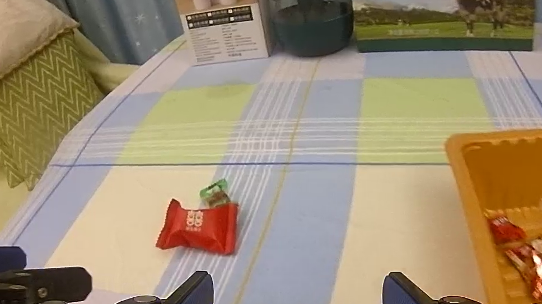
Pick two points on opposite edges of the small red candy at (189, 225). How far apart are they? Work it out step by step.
Physical size ≈ 6.4 cm
Edge pixels: (163, 224), (236, 228)
Apparent size = √((236 - 163)² + (228 - 224)²) = 73 px
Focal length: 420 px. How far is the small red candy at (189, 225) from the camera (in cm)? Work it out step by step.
Distance from the camera = focal length × physical size / apparent size = 420 × 6.4 / 73 = 36.8 cm
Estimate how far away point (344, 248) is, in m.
0.337
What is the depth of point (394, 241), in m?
0.332
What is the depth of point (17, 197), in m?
1.071
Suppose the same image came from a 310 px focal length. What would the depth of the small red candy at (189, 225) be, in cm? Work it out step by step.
Distance from the camera = focal length × physical size / apparent size = 310 × 6.4 / 73 = 27.2 cm
